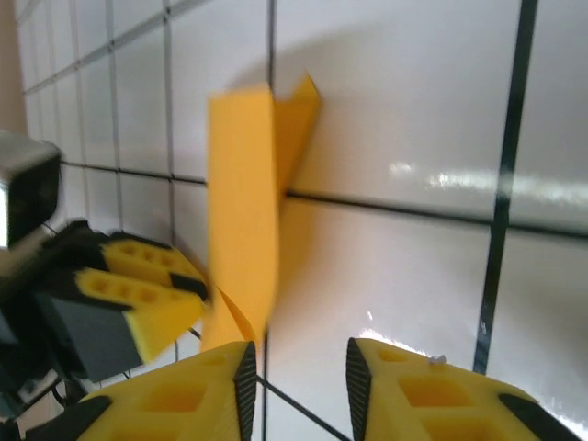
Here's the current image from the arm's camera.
1. How far does the camera sit from the spot at pixel (117, 33)? Roughly is fine.
Somewhere near 280 millimetres.
2. Could you estimate how far the spot at pixel (149, 276) is from the camera? Roughly is fine.
Its depth is about 206 millimetres.
3. For this image, determine the depth of the spot at pixel (388, 290). Roughly is fine.
Roughly 130 millimetres from the viewpoint.
4. From the camera's viewpoint, is the spot at pixel (126, 382) closer in than the spot at pixel (514, 314)? True or false?
true
5. Need depth of the spot at pixel (293, 19) from the camera. Roughly is fine.
148 millimetres, roughly.
6. Guess how far the spot at pixel (159, 307) is from the lens. Roughly is fine.
It's 182 millimetres away.
